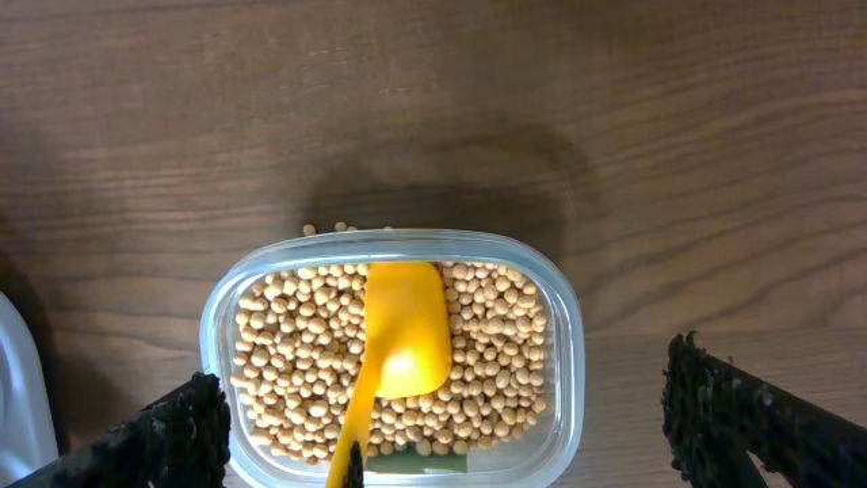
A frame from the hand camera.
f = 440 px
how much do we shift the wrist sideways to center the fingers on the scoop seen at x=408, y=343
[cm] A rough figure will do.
Lining my fingers up with the scoop takes a sideways move of 1 cm left.
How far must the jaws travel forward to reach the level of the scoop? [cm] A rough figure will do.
Moving straight along its axis, the tool tip reaches the level of the scoop after 7 cm.
